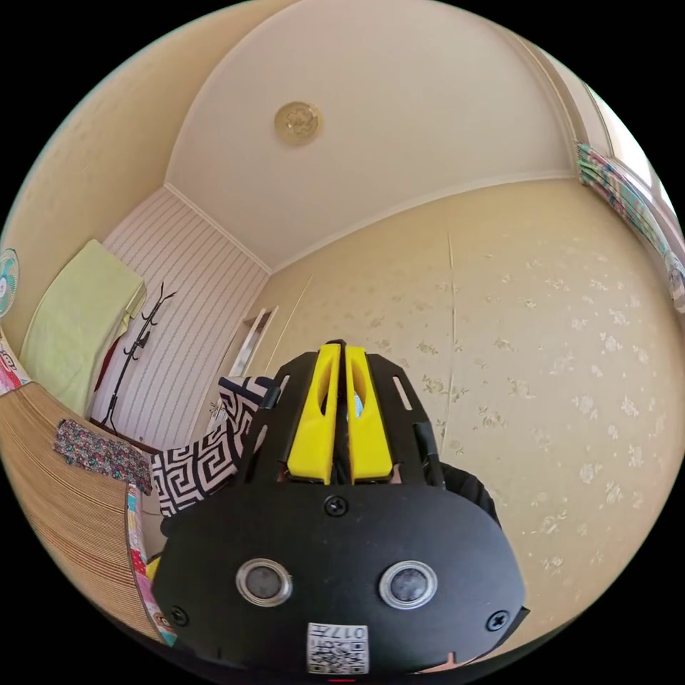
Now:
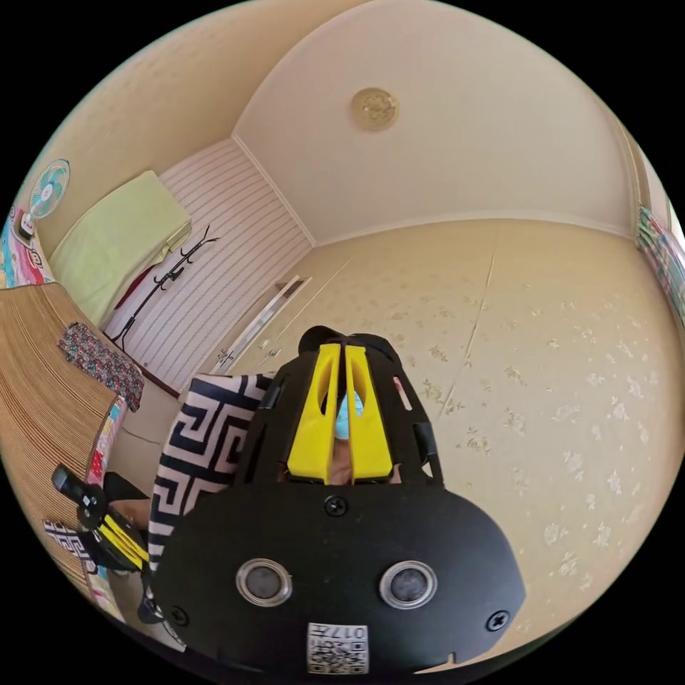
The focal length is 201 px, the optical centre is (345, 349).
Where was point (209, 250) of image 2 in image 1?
[169, 306]
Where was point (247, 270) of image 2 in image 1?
[213, 316]
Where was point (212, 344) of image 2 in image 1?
[199, 400]
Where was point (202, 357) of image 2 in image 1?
[193, 416]
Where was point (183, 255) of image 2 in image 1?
[145, 318]
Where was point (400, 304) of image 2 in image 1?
[374, 309]
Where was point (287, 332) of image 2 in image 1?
[272, 367]
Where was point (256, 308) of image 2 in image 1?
[232, 351]
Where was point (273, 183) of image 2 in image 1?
[215, 222]
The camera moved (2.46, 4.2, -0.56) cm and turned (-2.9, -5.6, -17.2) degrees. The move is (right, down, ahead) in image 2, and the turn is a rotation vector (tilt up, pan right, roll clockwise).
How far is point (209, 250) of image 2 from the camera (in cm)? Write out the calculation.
In image 1: (169, 306)
Lens distortion: too large to triangulate
Depth: about 186.7 cm
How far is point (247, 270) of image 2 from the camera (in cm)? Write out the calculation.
In image 1: (213, 316)
Lens distortion: too large to triangulate
Depth: about 222.0 cm
